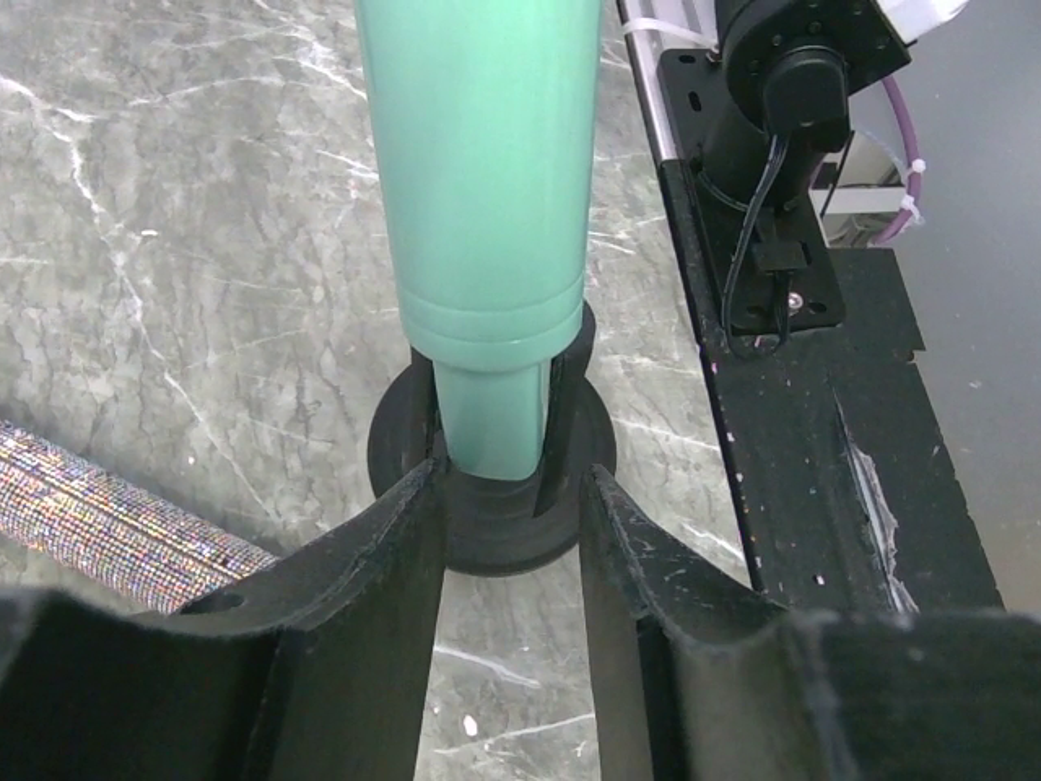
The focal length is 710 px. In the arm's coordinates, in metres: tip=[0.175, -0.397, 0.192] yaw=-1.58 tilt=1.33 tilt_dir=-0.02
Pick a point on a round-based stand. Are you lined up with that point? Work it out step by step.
Round-based stand: at (506, 541)
Where the gripper would land if lowered straight down: (496, 607)
Gap right in the picture ≈ 0.003 m
Gap up in the picture ≈ 0.026 m
Picture right, in the arm's axes = (cos(yaw), sin(yaw)) = (cos(-1.58), sin(-1.58)) = (-0.009, -1.000)
Picture up, in the arm's axes = (-sin(yaw), cos(yaw)) = (1.000, -0.009)
Move = gap right × picture right + gap up × picture up = 0.003 × (-0.009, -1.000) + 0.026 × (1.000, -0.009) = (0.026, -0.003) m
Target = tip + move = (0.175, -0.397) + (0.026, -0.003) = (0.201, -0.400) m
Distance to move = √(0.026² + (-0.003)²) = 0.026 m
Lined up (within 0.02 m)? 0.026 ≥ 0.02, so no
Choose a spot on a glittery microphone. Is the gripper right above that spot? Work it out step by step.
Glittery microphone: at (114, 532)
Where the gripper would land if lowered straight down: (496, 607)
Gap right in the picture ≈ -0.147 m
Gap up in the picture ≈ 0.017 m
Picture right, in the arm's axes = (cos(yaw), sin(yaw)) = (cos(-1.58), sin(-1.58)) = (-0.009, -1.000)
Picture up, in the arm's axes = (-sin(yaw), cos(yaw)) = (1.000, -0.009)
Move = gap right × picture right + gap up × picture up = -0.147 × (-0.009, -1.000) + 0.017 × (1.000, -0.009) = (0.018, 0.147) m
Target = tip + move = (0.175, -0.397) + (0.018, 0.147) = (0.193, -0.250) m
Distance to move = √(0.018² + 0.147²) = 0.148 m
Lined up (within 0.02 m)? 0.148 ≥ 0.02, so no
